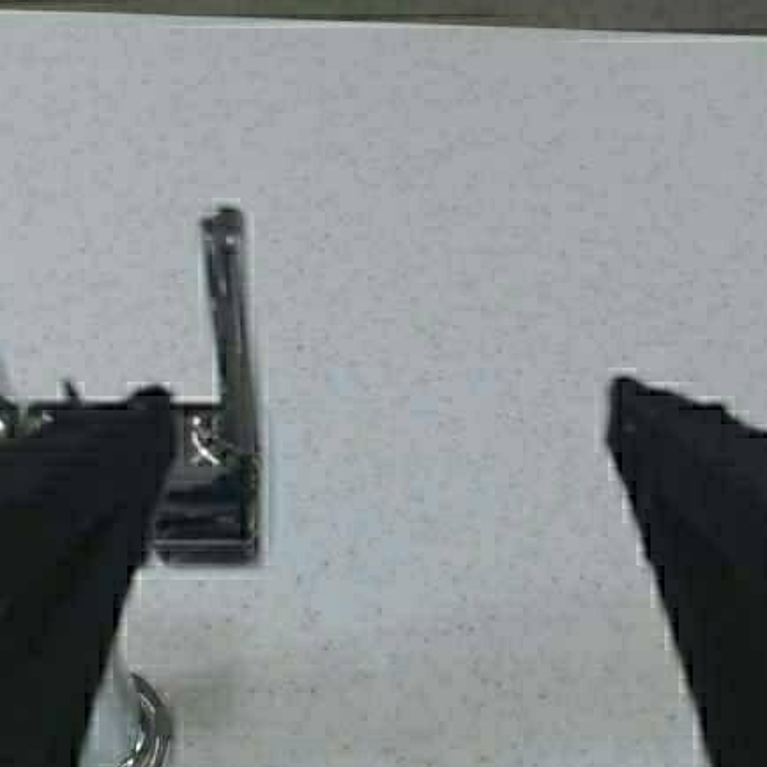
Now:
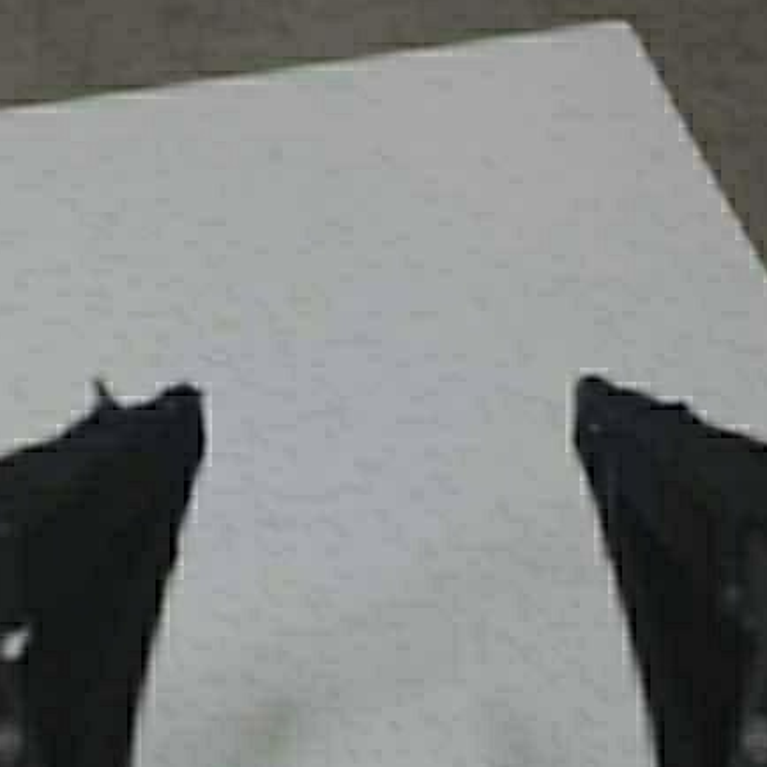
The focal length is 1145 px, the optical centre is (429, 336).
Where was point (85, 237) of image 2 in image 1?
[518, 168]
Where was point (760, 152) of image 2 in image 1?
out of view
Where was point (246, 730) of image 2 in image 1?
[646, 655]
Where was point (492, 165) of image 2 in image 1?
out of view
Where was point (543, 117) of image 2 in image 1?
out of view
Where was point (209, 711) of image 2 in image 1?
[612, 628]
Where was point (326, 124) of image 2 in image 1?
[754, 113]
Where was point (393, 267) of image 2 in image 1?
out of view
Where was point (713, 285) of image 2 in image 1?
out of view
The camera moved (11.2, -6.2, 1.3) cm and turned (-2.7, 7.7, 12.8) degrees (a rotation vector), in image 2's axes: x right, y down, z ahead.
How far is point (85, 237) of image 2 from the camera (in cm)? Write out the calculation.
In image 1: (518, 168)
Lens distortion: small
Corrected for the turn = (518, 168) rotated by (2.7, -7.7, -12.8) degrees = (319, 114)
Parallax in x = 319 − 85 = 234 px
Pixels from centre = 319 − 429 = -110 px
Depth = (focal length × move right − pixels from centre × move ahead) ÷ parallax = (1145 × 11.2 − (-110) × 1.3) ÷ 234 = (12824 − (-143)) ÷ 234 = 12967 ÷ 234 = 55.4 cm
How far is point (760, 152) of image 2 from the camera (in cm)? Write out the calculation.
In image 1: out of view, so can't triangulate
Estimated depth ≈ 174.4 cm
